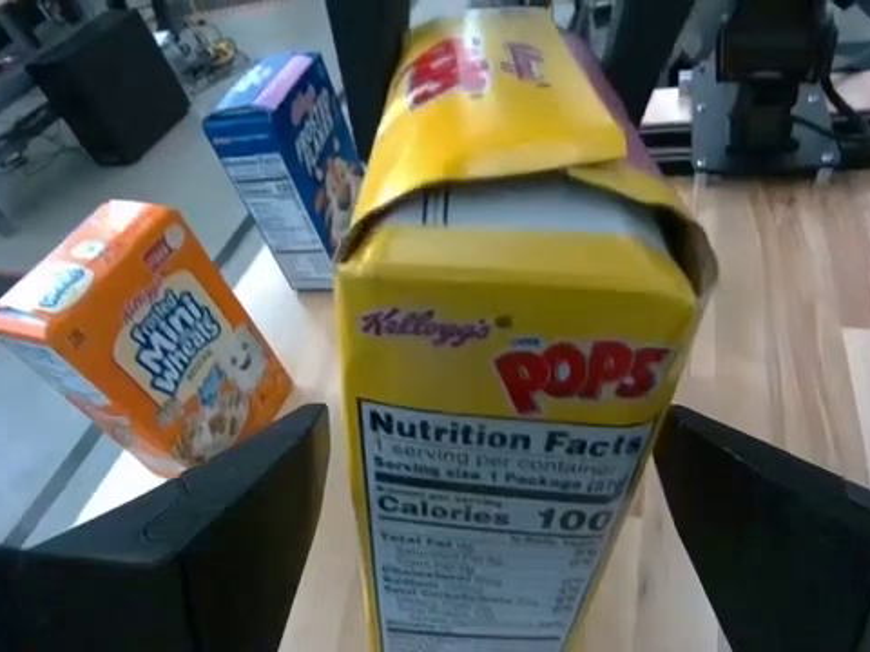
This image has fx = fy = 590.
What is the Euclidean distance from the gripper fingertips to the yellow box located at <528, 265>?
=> 2.3 inches
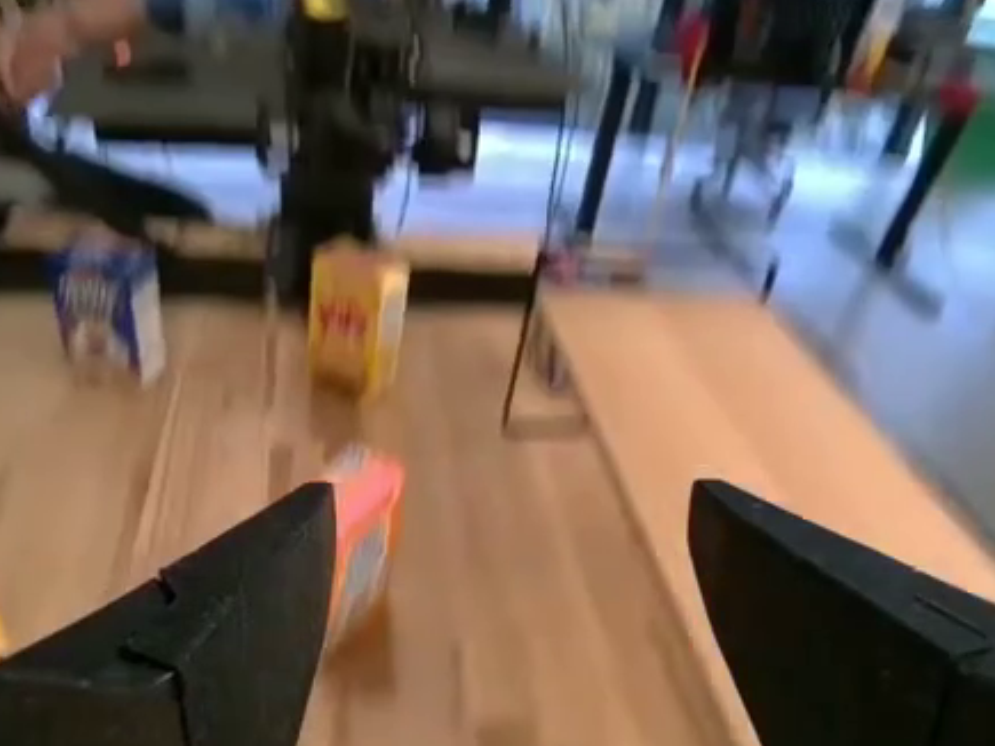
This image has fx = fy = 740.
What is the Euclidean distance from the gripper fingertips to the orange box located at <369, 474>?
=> 12.7 inches
